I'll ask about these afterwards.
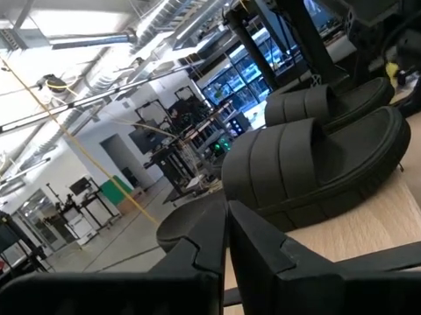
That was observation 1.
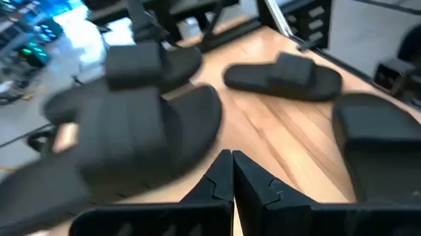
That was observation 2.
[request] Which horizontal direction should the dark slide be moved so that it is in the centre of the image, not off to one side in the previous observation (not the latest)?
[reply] left
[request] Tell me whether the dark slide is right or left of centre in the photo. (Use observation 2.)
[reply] left
